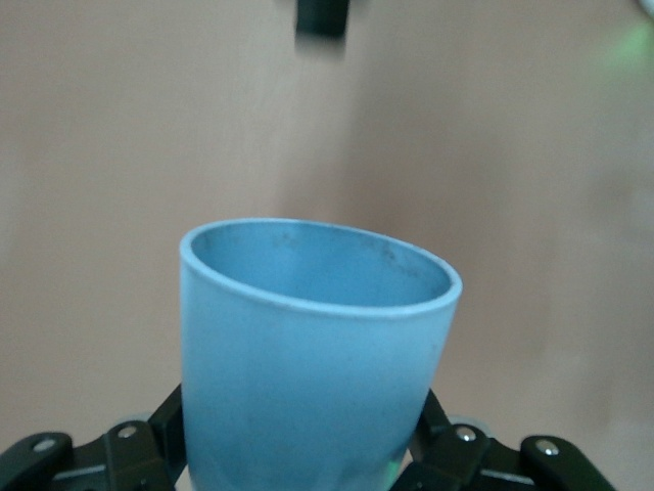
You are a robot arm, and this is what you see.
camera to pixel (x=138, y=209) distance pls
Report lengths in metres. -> 0.520 m
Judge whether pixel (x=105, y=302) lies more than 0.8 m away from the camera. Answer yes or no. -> no
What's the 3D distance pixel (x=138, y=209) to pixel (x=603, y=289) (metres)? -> 0.666 m
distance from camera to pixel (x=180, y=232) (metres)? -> 0.524 m
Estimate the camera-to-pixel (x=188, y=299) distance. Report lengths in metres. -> 0.098 m
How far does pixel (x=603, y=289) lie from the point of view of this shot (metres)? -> 0.576 m
